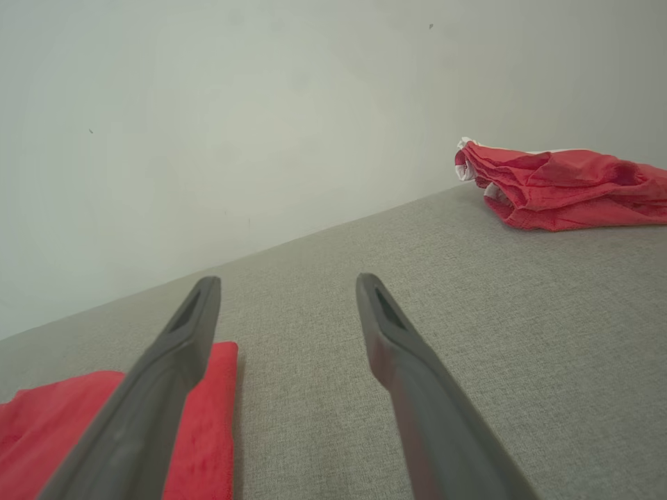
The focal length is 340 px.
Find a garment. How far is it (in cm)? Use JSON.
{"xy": [564, 189], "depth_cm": 27.7}
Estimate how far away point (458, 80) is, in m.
0.548
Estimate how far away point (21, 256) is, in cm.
68.0
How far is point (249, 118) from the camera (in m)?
0.574
